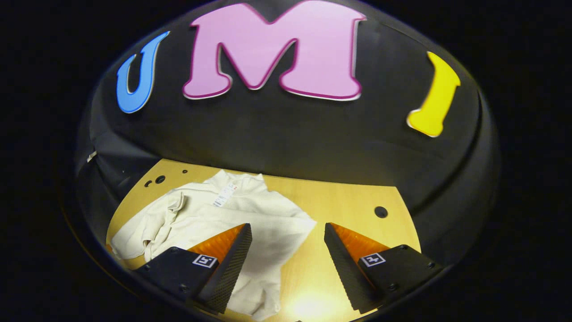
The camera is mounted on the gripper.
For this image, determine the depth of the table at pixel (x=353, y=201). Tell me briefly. The distance between the lens and the table at pixel (x=353, y=201) is 423 millimetres.
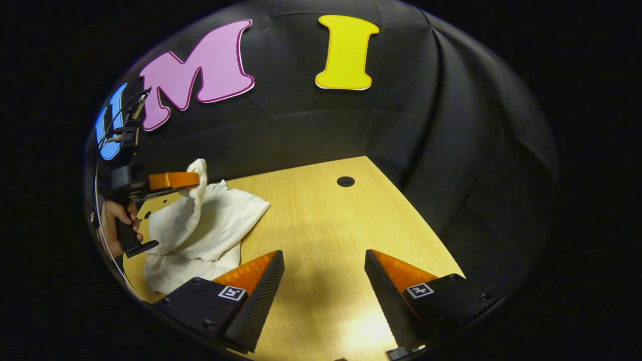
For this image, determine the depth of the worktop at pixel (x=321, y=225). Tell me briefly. The distance between the lens and the worktop at pixel (x=321, y=225) is 360 millimetres.
